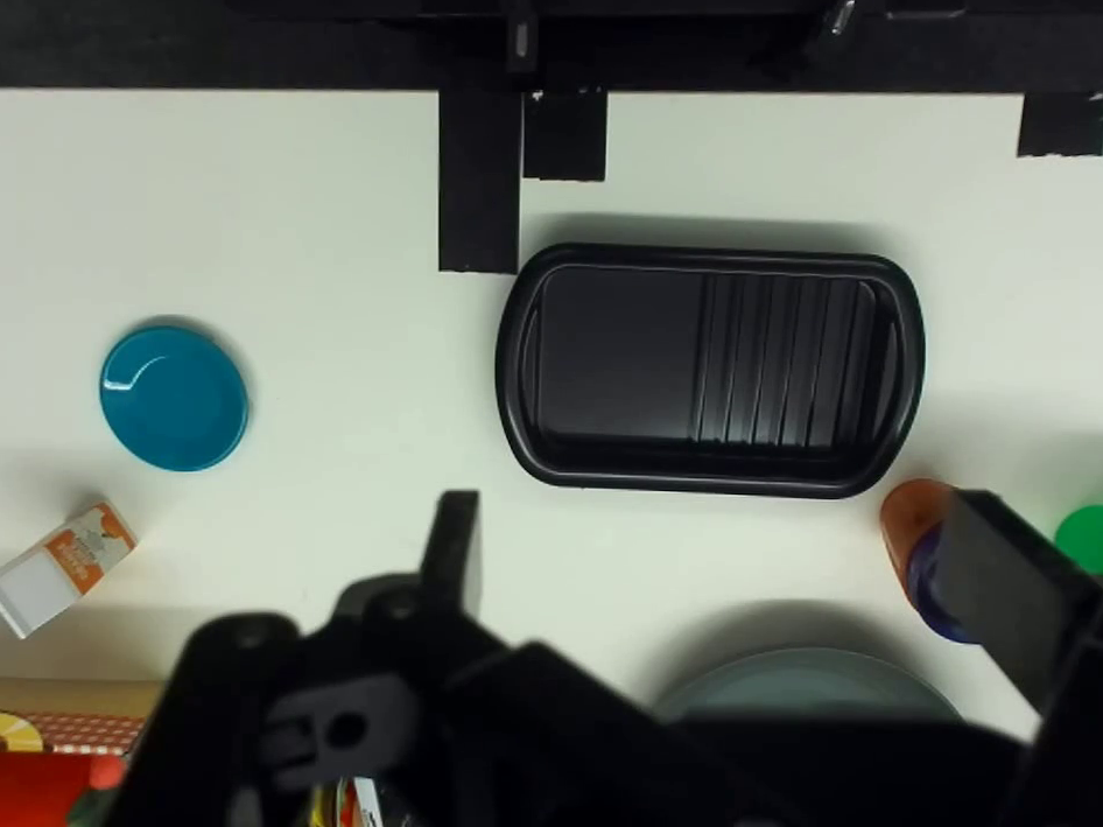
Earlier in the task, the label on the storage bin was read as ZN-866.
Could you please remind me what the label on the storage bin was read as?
ZN-866
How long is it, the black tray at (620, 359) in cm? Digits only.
25.6
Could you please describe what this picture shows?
A robot's gripper is seen from above over a white surface holding a black tray, a small blue dish, a small carton and several other items.
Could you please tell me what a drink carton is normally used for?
Holding a drink
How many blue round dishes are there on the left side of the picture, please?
There is one blue round dish.
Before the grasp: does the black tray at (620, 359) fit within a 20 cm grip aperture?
yes
